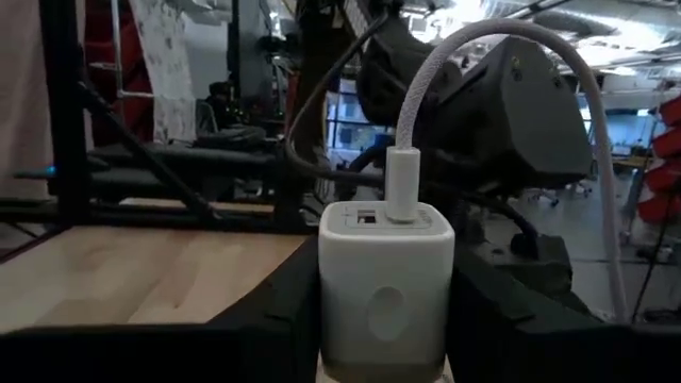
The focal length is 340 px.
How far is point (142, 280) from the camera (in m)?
0.43
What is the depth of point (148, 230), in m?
0.58
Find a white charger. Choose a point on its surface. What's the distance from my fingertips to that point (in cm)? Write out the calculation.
Where the fingertips would meet: pixel (377, 251), depth ≈ 10.9 cm
White charger: pixel (385, 286), depth ≈ 7.8 cm
Ahead = object depth − fingertip depth = 7.8 − 10.9 = -3.1 cm
Right of the fingertips ≈ -0.1 cm
Down from the fingertips ≈ 0.3 cm
Total distance = √(ahead² + right² + down²) = √((-3.1)² + (-0.1)² + 0.3²) = 3.1 cm
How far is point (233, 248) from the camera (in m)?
0.55
